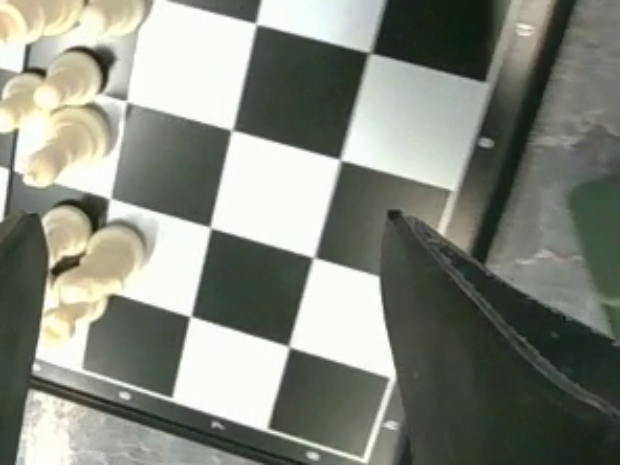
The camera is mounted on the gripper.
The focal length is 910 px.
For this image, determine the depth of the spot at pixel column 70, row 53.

0.246 m

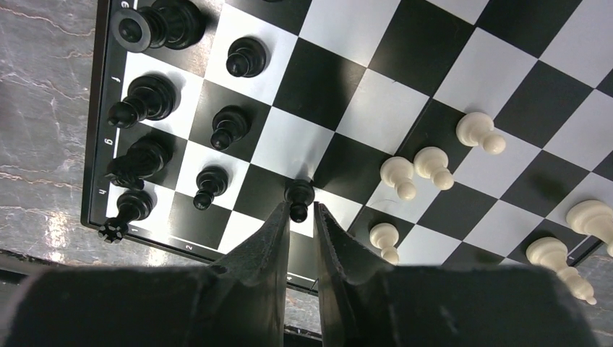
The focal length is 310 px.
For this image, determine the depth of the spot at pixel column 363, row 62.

0.131 m

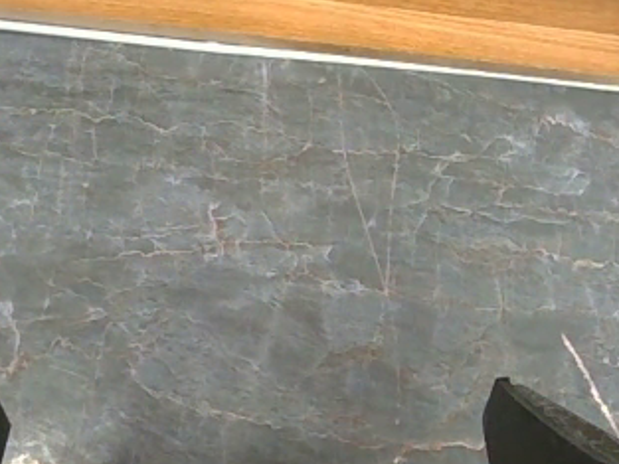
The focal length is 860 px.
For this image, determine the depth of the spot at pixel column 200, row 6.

0.351 m

